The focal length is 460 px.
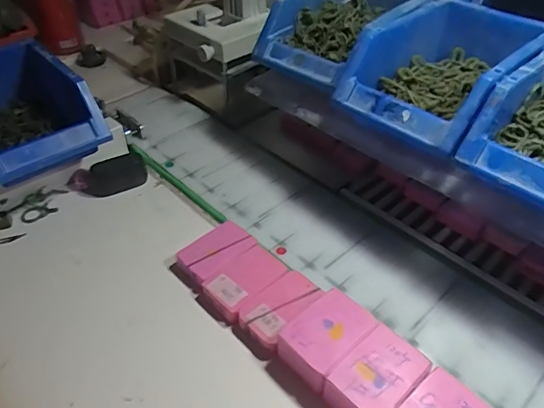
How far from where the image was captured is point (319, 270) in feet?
1.451

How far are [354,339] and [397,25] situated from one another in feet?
0.934

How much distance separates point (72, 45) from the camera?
822 millimetres

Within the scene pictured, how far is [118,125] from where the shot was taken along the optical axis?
561mm

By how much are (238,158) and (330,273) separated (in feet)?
0.664

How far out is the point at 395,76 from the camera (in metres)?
0.452

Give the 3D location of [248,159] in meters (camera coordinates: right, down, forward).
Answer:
(-0.029, -0.056, 0.572)

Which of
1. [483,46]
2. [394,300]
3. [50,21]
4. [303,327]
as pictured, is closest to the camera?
[303,327]

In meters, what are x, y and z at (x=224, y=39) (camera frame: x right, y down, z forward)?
(-0.060, -0.211, 0.590)

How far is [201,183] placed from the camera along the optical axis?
1.751ft

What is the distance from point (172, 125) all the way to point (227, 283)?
28.5 cm

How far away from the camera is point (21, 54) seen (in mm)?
532

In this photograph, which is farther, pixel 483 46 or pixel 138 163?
pixel 138 163

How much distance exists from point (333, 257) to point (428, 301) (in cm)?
9.5

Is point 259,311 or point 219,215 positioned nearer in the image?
point 259,311

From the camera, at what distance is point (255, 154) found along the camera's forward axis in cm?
58.2

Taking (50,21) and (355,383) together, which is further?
(50,21)

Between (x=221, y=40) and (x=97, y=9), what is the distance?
43.3 centimetres

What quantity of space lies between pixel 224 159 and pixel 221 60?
12.8 centimetres

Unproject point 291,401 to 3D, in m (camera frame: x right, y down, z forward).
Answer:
(0.015, 0.152, 0.355)

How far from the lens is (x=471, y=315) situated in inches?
15.95

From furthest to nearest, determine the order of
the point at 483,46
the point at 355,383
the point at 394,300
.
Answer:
the point at 483,46, the point at 394,300, the point at 355,383

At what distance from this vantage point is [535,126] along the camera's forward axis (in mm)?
360
